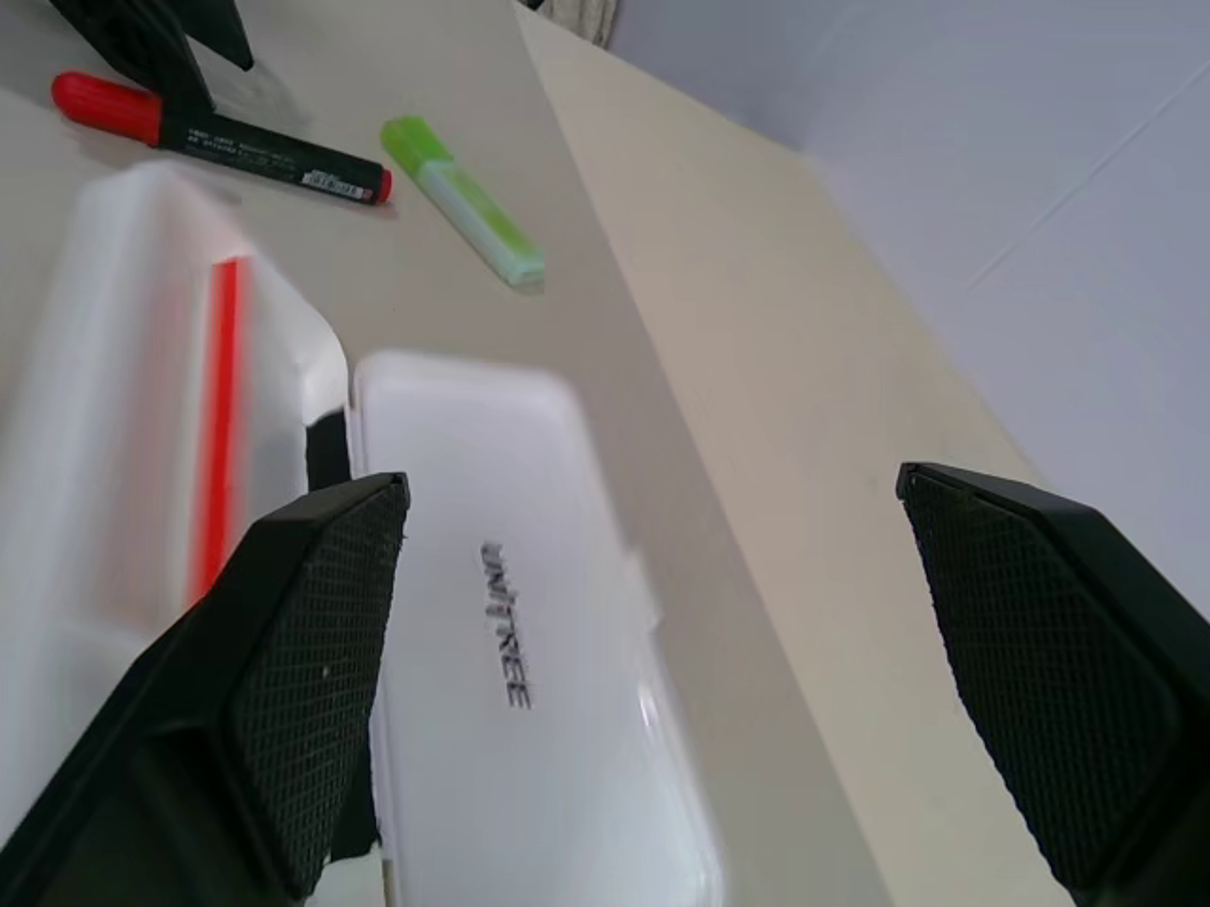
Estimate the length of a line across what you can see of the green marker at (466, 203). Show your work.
True span ≈ 11.1 cm
Edges: (392, 121), (538, 284)
Span in the image = √((538 − 392)² + (284 − 121)²) = 219 px
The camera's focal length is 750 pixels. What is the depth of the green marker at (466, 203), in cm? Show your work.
Distance = focal length × true span ÷ span in the image = 750 × 11.1 ÷ 219 = 38.0 cm
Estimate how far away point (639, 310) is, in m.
0.425
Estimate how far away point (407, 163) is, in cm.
37.1
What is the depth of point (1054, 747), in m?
0.069
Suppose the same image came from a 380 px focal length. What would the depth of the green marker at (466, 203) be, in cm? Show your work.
Distance = focal length × true span ÷ span in the image = 380 × 11.1 ÷ 219 = 19.3 cm
